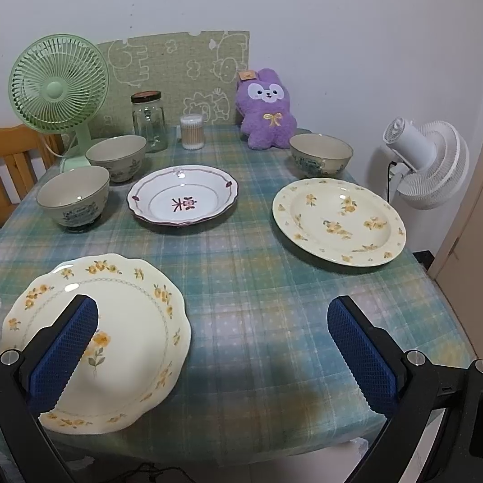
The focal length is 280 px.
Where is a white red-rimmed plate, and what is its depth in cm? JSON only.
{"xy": [183, 194], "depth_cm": 47.3}
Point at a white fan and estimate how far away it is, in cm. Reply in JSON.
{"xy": [428, 161], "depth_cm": 59.0}
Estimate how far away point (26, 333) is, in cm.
24.1
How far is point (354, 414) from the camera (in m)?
0.182
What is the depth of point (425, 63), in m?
0.601
